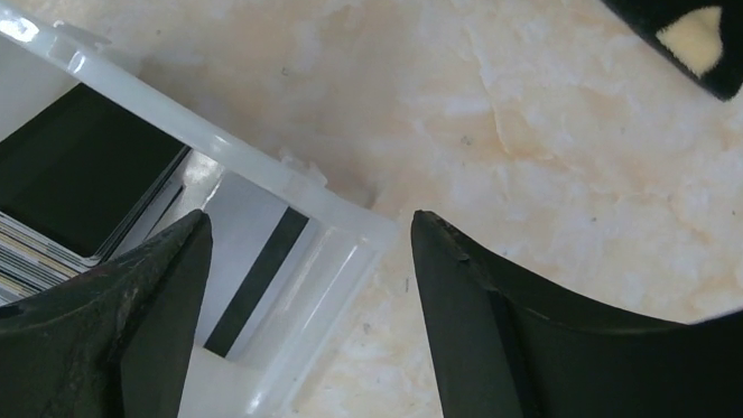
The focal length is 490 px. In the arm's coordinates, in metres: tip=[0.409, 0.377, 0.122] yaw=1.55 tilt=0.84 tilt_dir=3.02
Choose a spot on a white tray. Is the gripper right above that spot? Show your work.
White tray: pixel (7, 59)
Going straight down, the gripper lands at: (307, 207)
Offset right in the picture ≈ -0.106 m
Offset up in the picture ≈ 0.052 m
Picture right, in the arm's axes = (cos(yaw), sin(yaw)) = (cos(1.55), sin(1.55)) = (0.021, 1.000)
Picture up, in the arm's axes = (-sin(yaw), cos(yaw)) = (-1.000, 0.021)
Move = offset right × picture right + offset up × picture up = -0.106 × (0.021, 1.000) + 0.052 × (-1.000, 0.021) = (-0.054, -0.105) m
Goal = tip + move = (0.409, 0.377) + (-0.054, -0.105) = (0.355, 0.272) m
Distance to move = √((-0.054)² + (-0.105)²) = 0.118 m
Lined up (within 0.02 m)? 0.118 ≥ 0.02, so no
